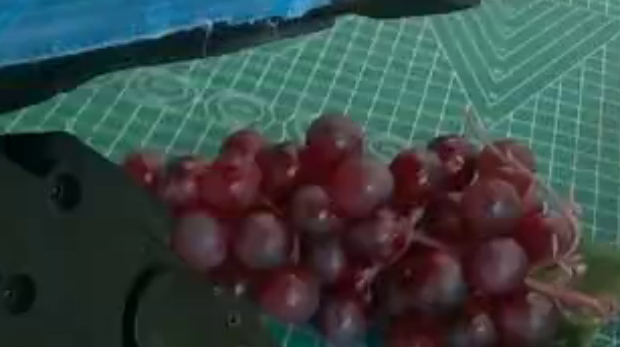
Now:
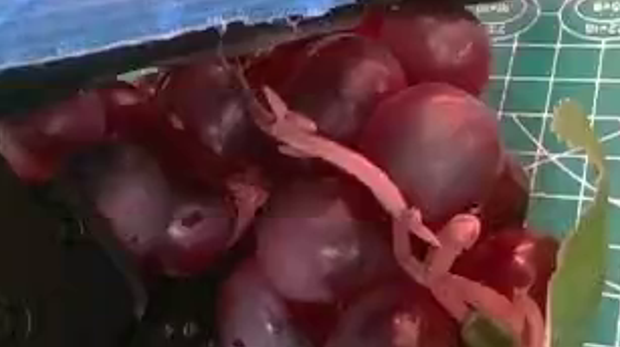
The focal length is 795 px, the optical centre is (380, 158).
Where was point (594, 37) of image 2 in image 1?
hidden
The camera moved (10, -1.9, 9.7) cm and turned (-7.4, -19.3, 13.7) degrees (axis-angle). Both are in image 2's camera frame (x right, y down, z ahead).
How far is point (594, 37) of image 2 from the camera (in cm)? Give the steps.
Same point in image 1: hidden, so can't triangulate
Depth ≈ 17.2 cm
